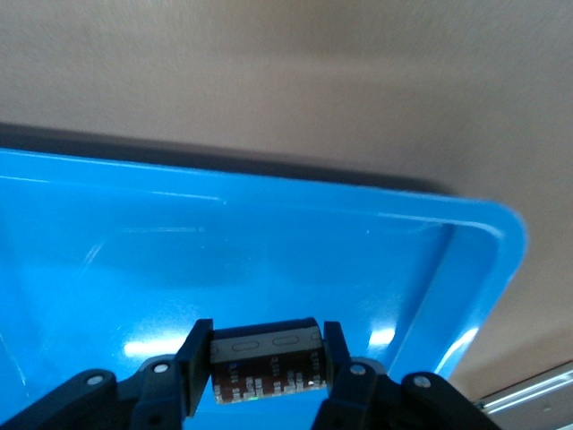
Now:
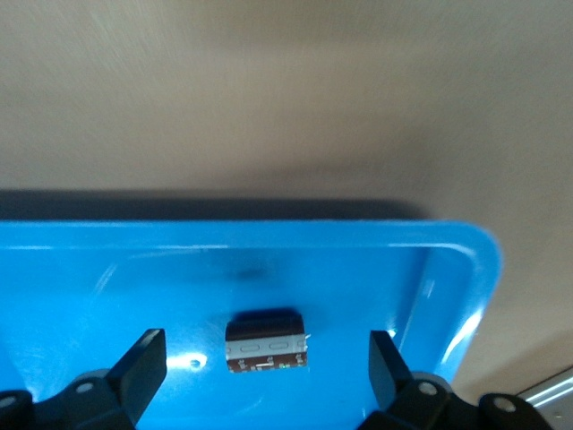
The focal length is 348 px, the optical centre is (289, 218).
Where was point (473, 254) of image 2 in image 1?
[501, 236]
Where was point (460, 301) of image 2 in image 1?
[479, 283]
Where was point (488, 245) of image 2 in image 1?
[516, 229]
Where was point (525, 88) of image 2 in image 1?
[569, 81]
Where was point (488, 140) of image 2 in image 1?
[525, 129]
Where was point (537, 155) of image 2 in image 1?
[568, 150]
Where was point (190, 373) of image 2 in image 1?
hidden
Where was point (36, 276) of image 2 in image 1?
[68, 220]
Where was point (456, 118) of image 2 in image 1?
[498, 105]
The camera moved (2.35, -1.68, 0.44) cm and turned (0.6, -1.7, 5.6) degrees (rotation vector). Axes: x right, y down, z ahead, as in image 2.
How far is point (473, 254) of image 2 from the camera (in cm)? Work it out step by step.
Same point in image 1: (501, 236)
Lens distortion: small
With the camera's turn undone = (501, 236) rotated by (-0.6, 1.7, -5.6) degrees = (516, 218)
Parallax in x = 516 − 473 = 43 px
Pixels from centre = 516 − 289 = 227 px
Depth = (focal length × move right − pixels from centre × move ahead) ÷ parallax = (348 × 2.35 − 227 × 0.44) ÷ 43 = (817.8 − 99.88) ÷ 43 = 717.92 ÷ 43 = 16.7 cm
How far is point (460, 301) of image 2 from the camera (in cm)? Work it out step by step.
Same point in image 1: (479, 283)
Lens distortion: small
With the camera's turn undone = (479, 283) rotated by (-0.6, 1.7, -5.6) degrees = (499, 268)
Parallax in x = 499 − 460 = 39 px
Pixels from centre = 499 − 289 = 210 px
Depth = (focal length × move right − pixels from centre × move ahead) ÷ parallax = (348 × 2.35 − 210 × 0.44) ÷ 39 = (817.8 − 92.4) ÷ 39 = 725.4 ÷ 39 = 18.6 cm
